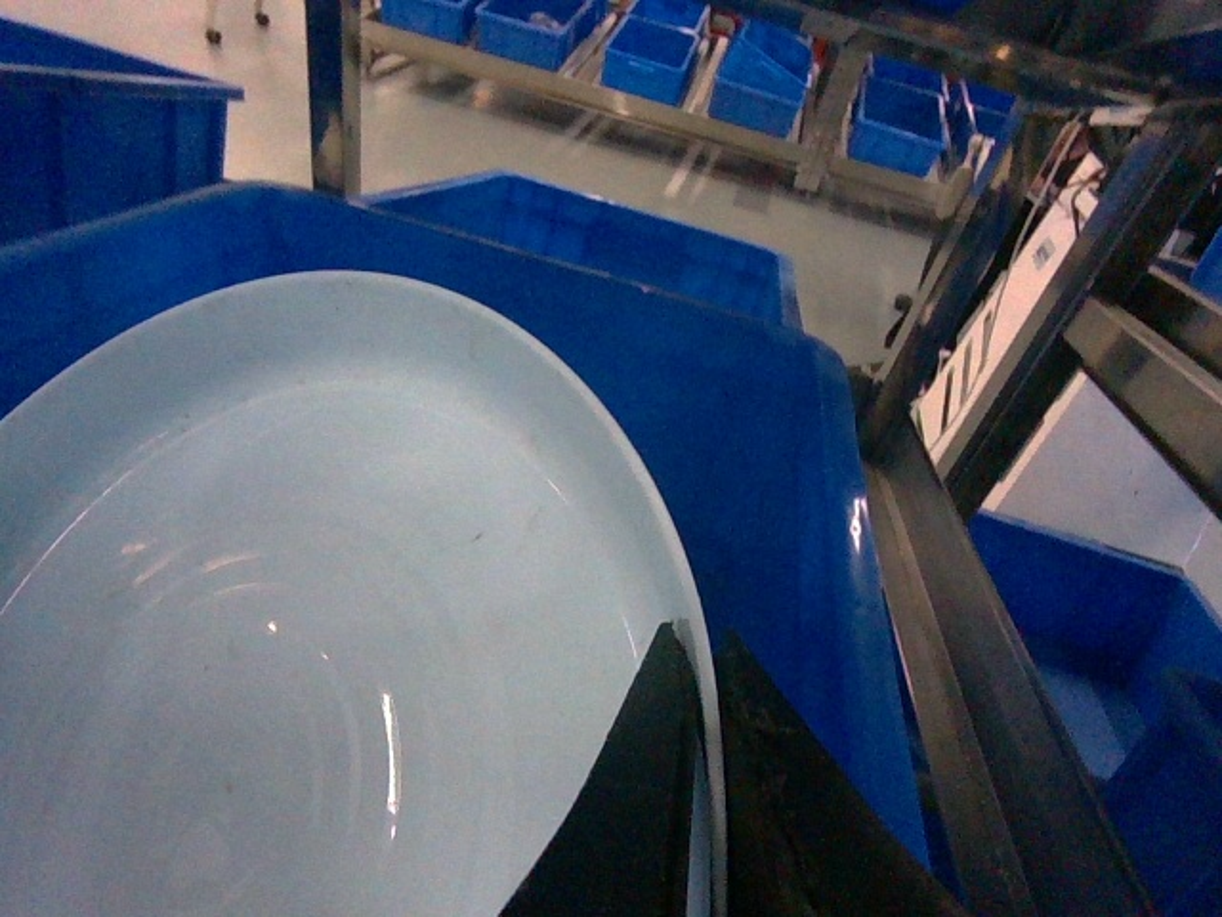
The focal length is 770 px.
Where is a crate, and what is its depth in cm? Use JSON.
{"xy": [604, 237], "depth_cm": 86.0}
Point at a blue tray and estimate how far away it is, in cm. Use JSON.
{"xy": [732, 405], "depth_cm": 42.5}
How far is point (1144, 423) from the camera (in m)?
0.563
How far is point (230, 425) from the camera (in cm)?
14.2
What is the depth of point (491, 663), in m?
0.115
